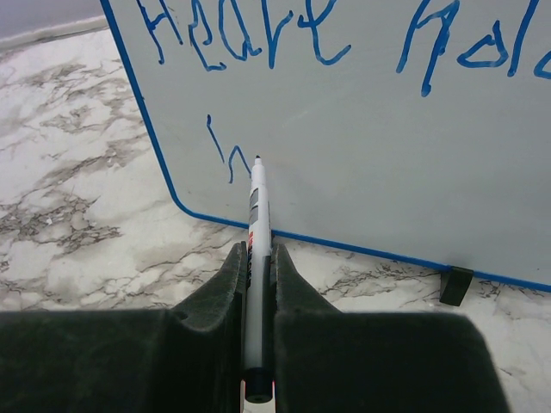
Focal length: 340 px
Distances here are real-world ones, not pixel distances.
the spot at pixel (424, 194) to the spot at pixel (169, 251) straight line = 21.5cm
the spot at pixel (208, 318) observed depth = 7.3cm
the spot at pixel (488, 311) range from camera = 22.9cm
the spot at pixel (169, 251) depth value = 30.0cm
d(the spot at pixel (488, 311), the spot at pixel (522, 13)) = 18.4cm
